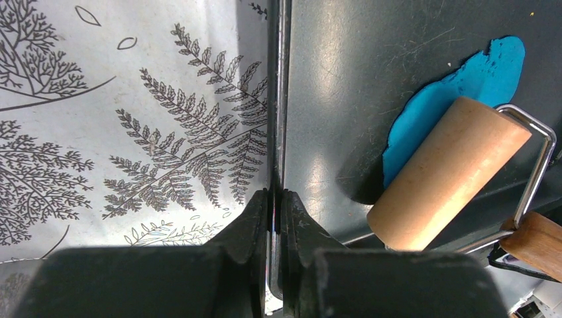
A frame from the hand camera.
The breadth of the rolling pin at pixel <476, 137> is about 41 millimeters.
